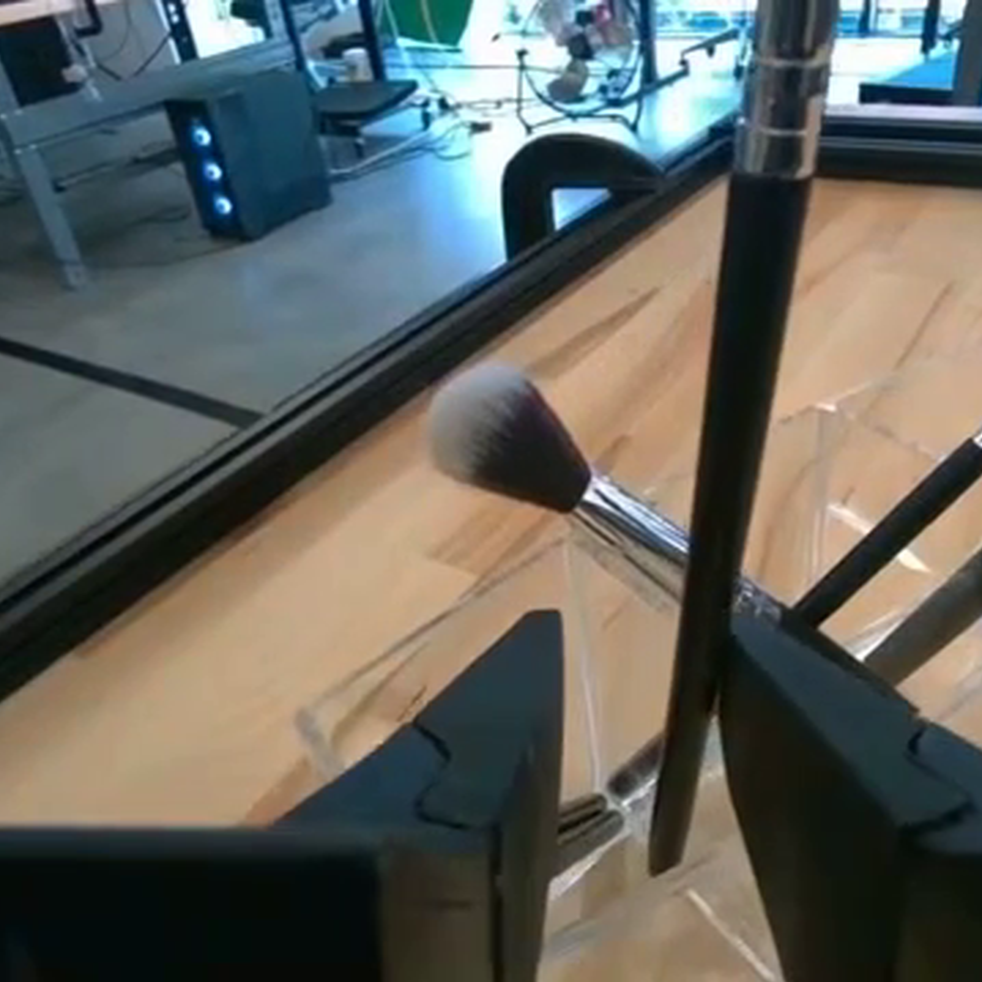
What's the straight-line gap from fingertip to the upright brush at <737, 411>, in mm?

roughly 40 millimetres

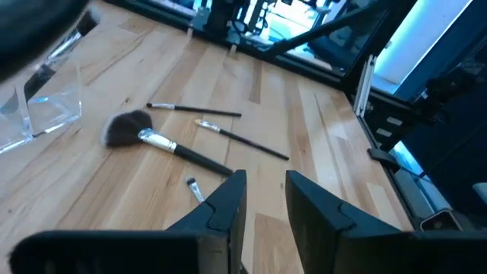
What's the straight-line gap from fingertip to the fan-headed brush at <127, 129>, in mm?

roughly 225 millimetres

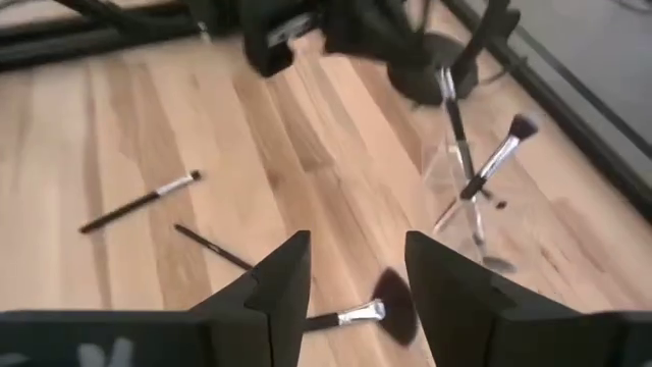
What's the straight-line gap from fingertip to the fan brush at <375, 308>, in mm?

roughly 231 millimetres

